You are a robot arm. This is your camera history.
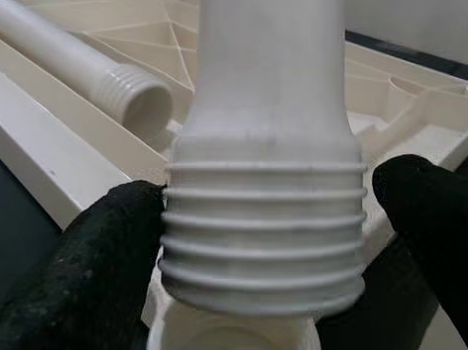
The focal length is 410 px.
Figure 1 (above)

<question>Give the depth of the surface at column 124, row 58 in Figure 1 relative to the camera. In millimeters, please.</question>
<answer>about 346 millimetres</answer>
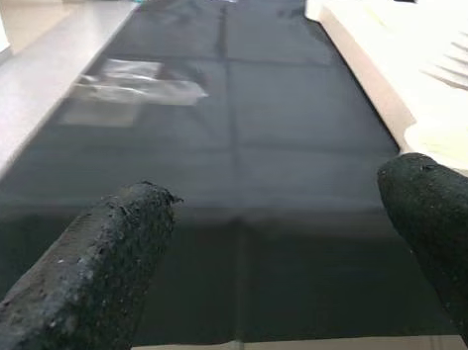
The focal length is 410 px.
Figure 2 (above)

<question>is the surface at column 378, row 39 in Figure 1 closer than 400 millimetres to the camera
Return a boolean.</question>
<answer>false</answer>
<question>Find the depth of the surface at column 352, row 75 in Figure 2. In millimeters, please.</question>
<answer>about 447 millimetres</answer>
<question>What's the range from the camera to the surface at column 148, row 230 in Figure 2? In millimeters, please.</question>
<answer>about 88 millimetres</answer>
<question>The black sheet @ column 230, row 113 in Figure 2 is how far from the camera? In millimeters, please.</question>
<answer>about 357 millimetres</answer>
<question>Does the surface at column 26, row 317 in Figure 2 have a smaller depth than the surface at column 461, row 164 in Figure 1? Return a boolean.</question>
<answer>true</answer>
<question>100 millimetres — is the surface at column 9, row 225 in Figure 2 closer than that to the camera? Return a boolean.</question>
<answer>false</answer>
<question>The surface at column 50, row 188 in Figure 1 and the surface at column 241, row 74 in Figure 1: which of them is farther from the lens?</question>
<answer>the surface at column 50, row 188 in Figure 1</answer>
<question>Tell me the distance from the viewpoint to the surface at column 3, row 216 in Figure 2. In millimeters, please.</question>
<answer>about 242 millimetres</answer>
